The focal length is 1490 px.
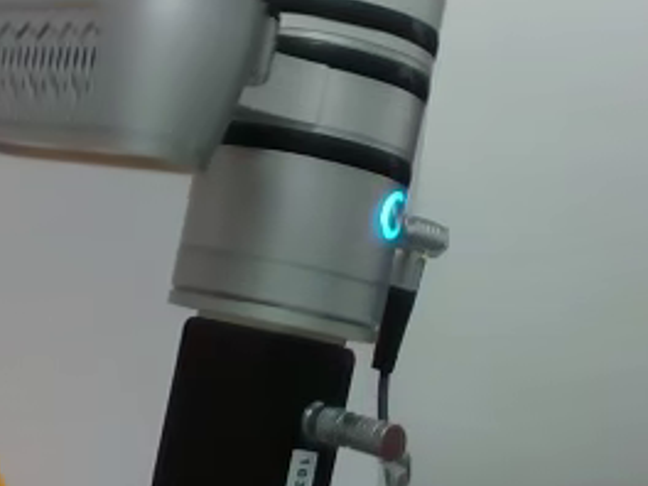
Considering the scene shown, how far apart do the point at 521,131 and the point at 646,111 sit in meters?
0.215

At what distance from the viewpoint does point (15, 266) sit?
0.884 metres

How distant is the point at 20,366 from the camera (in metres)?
0.886

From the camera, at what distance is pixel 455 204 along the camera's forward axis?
8.813 feet

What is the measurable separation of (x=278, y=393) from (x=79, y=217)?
1.692 ft

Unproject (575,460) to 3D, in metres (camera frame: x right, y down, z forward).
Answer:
(0.448, 0.389, 2.684)

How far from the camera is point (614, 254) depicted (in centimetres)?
267.3

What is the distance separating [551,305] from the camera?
2.680 metres

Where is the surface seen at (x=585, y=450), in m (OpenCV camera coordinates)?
(0.465, 0.371, 2.683)

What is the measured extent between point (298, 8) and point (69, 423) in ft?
1.777

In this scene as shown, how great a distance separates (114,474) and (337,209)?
0.533m

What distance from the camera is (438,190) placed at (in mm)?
2688

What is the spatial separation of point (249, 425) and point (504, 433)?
234.8 cm

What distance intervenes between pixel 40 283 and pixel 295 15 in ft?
1.724

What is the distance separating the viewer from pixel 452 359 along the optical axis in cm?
269.2

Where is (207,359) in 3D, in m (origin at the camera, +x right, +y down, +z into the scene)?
(-0.031, 0.031, 0.391)

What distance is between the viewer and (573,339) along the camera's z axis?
8.791 feet

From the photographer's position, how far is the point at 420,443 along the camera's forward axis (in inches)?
106.29
